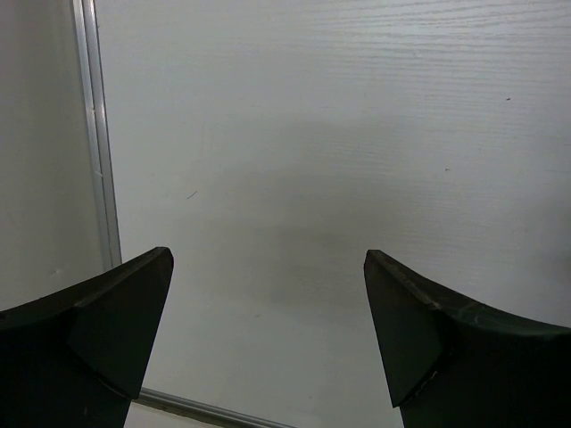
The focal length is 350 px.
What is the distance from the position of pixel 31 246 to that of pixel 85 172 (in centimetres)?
8.9

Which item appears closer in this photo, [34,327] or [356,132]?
[34,327]

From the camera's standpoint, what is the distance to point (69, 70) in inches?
13.10

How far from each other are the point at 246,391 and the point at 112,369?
326mm

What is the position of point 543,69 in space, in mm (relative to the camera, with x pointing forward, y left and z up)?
(232, -178, 99)

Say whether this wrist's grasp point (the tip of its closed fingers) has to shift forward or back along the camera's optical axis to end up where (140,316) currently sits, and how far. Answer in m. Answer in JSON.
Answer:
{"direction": "back", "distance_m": 0.030}

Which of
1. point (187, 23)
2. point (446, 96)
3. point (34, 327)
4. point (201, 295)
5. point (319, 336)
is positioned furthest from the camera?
point (201, 295)

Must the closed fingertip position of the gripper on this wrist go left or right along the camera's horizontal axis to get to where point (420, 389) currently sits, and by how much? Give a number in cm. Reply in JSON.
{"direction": "right", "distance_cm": 4.3}

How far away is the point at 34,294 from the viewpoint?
0.350 meters

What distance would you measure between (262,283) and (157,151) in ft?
0.529

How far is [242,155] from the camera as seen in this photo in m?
0.307

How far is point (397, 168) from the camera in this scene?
27.6 cm

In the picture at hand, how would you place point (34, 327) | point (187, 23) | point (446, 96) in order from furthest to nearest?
point (187, 23) > point (446, 96) > point (34, 327)

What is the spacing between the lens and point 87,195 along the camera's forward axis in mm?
374

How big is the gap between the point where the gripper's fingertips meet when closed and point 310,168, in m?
0.159

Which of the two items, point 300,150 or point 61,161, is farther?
point 61,161

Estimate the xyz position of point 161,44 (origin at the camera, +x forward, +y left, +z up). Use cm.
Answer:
(29.7, 10.0, 14.8)

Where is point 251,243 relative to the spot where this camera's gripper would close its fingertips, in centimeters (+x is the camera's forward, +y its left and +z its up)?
(18.2, 2.1, -0.8)

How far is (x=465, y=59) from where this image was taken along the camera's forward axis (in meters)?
0.242

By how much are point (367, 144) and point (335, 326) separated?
6.80 inches

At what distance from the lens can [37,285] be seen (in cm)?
35.2

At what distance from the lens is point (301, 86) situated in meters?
0.277

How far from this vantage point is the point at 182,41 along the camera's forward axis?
0.291 metres

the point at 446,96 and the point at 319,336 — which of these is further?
the point at 319,336

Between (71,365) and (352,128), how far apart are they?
246 mm

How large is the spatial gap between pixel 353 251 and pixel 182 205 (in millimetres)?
167

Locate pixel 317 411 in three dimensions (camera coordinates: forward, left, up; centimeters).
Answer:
(37.1, -4.1, -20.7)
